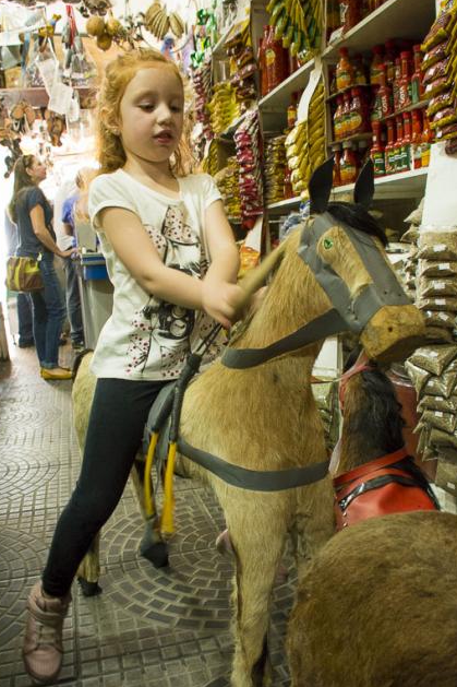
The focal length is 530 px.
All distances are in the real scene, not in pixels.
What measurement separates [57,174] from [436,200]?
7.68 metres

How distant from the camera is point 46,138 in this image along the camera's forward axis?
782 cm

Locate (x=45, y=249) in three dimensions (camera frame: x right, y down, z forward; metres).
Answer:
(-1.89, -0.97, 5.45)

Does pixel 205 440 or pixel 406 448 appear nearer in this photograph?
pixel 205 440

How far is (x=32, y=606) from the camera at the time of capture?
1581 mm

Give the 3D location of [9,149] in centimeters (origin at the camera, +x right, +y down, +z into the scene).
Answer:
(-345, -305, 831)

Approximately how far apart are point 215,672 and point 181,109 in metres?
1.67

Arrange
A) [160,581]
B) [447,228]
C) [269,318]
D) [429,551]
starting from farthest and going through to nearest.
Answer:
[160,581]
[447,228]
[269,318]
[429,551]

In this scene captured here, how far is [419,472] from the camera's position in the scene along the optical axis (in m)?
1.59

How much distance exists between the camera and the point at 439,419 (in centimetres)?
173

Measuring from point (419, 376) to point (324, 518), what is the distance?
68 centimetres

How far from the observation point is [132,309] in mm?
1432

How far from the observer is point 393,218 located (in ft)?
9.72

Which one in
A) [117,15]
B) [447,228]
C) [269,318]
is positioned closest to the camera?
[269,318]

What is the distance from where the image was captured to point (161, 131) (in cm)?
139

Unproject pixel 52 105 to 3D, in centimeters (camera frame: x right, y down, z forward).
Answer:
(-195, -264, 588)

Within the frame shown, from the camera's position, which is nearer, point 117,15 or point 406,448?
point 406,448

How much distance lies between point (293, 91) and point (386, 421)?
2.48m

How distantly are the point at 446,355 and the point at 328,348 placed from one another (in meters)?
1.05

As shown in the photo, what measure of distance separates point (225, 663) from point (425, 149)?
1.96 metres

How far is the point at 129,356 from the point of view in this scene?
4.70ft

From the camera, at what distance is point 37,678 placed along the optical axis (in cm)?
154
